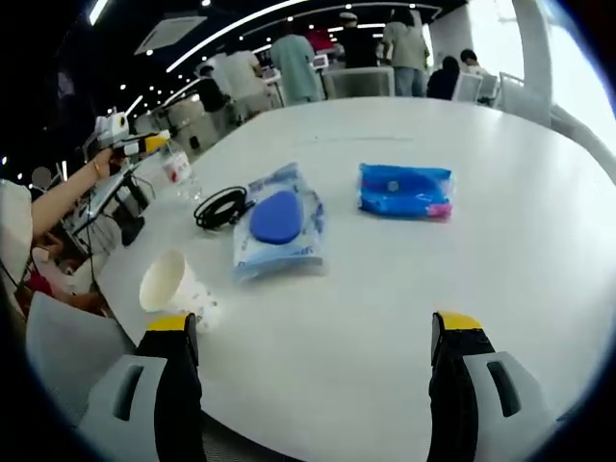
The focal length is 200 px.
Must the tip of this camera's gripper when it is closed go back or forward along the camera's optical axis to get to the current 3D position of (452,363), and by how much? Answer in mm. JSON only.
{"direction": "back", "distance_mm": 73}

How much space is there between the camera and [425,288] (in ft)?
0.563

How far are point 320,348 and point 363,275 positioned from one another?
85mm

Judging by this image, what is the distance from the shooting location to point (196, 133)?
11.790ft

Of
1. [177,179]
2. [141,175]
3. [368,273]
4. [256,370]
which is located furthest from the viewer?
[141,175]

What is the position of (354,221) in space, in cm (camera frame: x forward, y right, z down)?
(25.9, 5.4, -0.7)

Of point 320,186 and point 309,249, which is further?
point 320,186

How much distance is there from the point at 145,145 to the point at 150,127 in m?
4.990

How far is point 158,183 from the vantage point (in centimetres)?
156.1

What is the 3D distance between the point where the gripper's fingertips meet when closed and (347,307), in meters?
0.060

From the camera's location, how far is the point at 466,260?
0.579 ft

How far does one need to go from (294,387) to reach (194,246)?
0.863 feet

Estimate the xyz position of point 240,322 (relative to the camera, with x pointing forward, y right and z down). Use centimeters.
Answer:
(18.9, -7.6, 10.0)

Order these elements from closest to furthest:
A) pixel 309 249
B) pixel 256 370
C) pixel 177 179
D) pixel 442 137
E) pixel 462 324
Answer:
pixel 462 324, pixel 256 370, pixel 309 249, pixel 177 179, pixel 442 137

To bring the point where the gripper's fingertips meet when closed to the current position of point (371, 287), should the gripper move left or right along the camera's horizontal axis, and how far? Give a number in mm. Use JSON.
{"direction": "right", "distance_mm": 46}

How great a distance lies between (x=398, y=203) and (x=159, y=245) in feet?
1.431

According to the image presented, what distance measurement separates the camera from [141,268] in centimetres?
29.2

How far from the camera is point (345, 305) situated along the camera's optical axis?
0.182 metres

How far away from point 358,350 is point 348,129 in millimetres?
535

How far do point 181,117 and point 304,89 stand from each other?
11.828 feet

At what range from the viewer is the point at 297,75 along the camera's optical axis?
5.186 feet

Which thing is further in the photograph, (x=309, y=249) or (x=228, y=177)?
(x=228, y=177)

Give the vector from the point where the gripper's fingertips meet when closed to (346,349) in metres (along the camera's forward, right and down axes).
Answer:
(0.023, 0.018, 0.049)

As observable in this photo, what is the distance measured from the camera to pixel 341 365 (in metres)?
0.141

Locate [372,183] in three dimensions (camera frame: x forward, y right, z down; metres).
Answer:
(0.265, 0.082, -0.060)

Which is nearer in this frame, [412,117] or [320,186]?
[320,186]

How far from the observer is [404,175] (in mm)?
252
